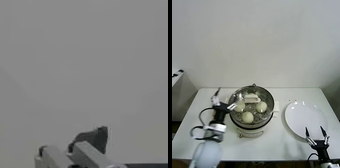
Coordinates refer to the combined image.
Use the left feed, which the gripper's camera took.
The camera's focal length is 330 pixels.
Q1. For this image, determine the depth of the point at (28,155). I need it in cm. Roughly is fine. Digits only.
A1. 65

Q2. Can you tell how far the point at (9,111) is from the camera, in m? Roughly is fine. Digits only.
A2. 0.65

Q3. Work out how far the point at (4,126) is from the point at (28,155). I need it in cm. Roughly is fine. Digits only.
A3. 7

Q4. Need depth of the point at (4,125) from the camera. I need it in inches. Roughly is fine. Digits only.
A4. 26

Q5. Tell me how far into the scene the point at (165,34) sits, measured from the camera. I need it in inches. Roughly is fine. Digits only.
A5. 22

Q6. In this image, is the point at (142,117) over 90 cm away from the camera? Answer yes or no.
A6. no

